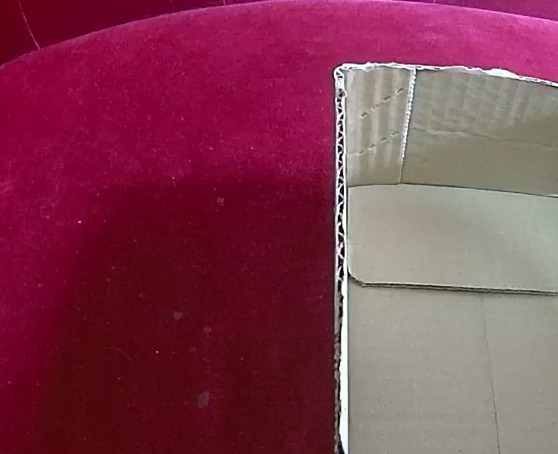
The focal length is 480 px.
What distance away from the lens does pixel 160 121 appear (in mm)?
279

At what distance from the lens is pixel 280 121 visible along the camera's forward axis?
0.870 ft

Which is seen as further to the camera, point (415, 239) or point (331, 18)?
point (331, 18)

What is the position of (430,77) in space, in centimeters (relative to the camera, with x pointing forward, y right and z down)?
(17.1, 5.4, -5.9)

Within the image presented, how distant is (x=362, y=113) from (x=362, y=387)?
106 mm

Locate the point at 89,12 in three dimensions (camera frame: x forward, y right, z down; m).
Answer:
(0.399, -0.178, -0.213)

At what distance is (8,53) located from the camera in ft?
1.377

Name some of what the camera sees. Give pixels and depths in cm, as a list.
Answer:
- open cardboard box [501,369]: 16.1 cm
- seat [76,330]: 19.4 cm

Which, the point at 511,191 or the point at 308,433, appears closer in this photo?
the point at 308,433

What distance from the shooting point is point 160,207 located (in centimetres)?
23.3

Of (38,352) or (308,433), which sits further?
(38,352)

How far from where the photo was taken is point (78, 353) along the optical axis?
18.7 centimetres

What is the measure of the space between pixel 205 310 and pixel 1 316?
0.353 feet

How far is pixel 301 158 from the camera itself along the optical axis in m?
0.244

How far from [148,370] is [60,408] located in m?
0.042

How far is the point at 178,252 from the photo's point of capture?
213 millimetres

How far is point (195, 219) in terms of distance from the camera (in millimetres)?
225

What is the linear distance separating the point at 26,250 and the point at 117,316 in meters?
0.077
